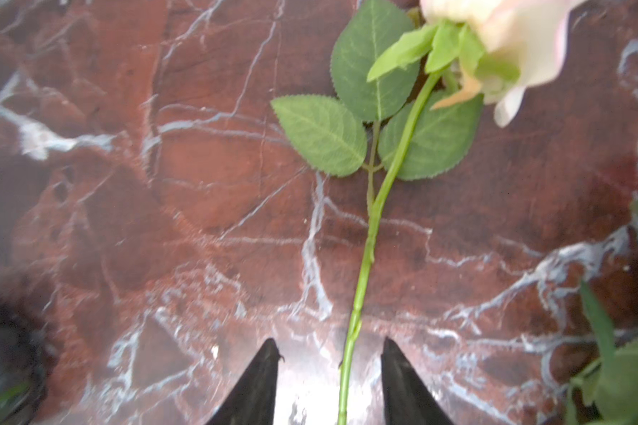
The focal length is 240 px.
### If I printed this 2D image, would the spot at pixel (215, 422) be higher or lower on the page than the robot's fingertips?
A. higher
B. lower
B

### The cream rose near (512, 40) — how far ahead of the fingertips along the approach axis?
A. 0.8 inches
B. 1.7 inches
B

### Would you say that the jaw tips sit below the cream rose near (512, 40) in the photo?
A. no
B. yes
B

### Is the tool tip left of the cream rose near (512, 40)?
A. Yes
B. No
A

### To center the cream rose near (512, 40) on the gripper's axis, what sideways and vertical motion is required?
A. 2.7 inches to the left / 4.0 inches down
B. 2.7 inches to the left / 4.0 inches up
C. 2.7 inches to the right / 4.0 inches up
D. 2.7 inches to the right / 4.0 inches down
C

